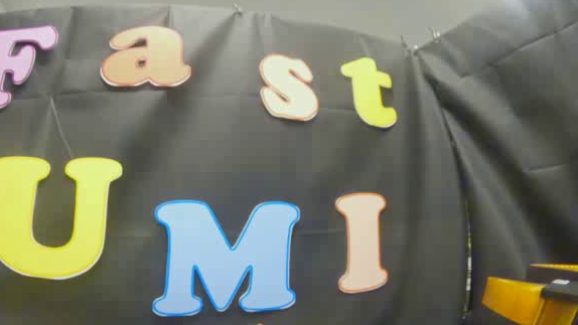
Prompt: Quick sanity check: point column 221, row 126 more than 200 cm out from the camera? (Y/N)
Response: N

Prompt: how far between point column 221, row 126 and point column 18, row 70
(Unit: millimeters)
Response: Approximately 663 mm.

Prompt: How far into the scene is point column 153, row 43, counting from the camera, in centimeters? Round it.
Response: Roughly 87 cm from the viewpoint.

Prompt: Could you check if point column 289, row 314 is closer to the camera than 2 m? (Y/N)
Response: Y

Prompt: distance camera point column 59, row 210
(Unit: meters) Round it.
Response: Looks like 0.61 m.

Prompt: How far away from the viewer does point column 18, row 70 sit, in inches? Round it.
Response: 27 in, roughly.

